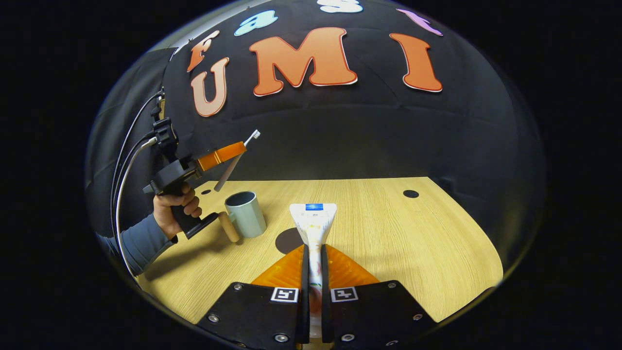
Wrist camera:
Roughly how much farther back than the surface at (x=289, y=96) is the surface at (x=245, y=161), in mm?
180 millimetres
Roughly how much farther back than the surface at (x=300, y=267) is the surface at (x=397, y=134), in mm?
330 millimetres
Roughly how much farther back than the surface at (x=434, y=197) is the surface at (x=203, y=82), in mm?
96 millimetres
Compute the depth of the surface at (x=272, y=141) in camera coordinates. [mm]
547 millimetres
What is the true 3D distance from the surface at (x=300, y=267) to the surface at (x=434, y=197), in mm?
445 millimetres
